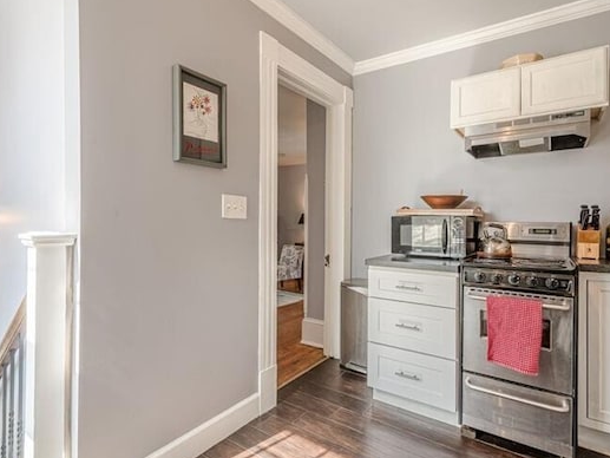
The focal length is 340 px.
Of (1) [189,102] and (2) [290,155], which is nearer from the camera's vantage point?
(1) [189,102]

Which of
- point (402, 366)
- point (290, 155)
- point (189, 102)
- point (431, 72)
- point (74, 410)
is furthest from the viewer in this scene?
point (290, 155)

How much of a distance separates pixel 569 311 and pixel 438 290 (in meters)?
0.65

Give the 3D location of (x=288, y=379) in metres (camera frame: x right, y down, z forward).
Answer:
(-0.12, 1.19, 2.64)

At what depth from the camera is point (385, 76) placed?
3019mm

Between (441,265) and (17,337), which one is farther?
(441,265)

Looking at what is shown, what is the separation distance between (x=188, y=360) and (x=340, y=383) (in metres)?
1.30

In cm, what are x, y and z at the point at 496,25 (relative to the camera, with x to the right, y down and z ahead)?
(142, -150, 242)

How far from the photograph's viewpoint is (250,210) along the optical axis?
2.11 meters

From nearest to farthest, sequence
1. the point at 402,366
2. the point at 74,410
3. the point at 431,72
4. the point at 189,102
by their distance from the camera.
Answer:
the point at 74,410 < the point at 189,102 < the point at 402,366 < the point at 431,72

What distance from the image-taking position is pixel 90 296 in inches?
55.2

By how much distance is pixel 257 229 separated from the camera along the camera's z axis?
2167 mm

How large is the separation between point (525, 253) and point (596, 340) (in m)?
0.75

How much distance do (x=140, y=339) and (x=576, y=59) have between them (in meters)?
2.76

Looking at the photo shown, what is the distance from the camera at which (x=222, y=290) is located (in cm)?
195

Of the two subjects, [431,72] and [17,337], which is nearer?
[17,337]

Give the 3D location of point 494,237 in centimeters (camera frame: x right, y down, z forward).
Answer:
(134, 6, 228)

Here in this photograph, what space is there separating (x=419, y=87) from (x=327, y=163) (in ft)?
3.35

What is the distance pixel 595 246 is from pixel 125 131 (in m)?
2.58

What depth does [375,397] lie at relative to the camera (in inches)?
90.3

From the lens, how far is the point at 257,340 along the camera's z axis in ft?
7.13

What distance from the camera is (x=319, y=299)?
3.40m

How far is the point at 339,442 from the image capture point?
6.07 ft
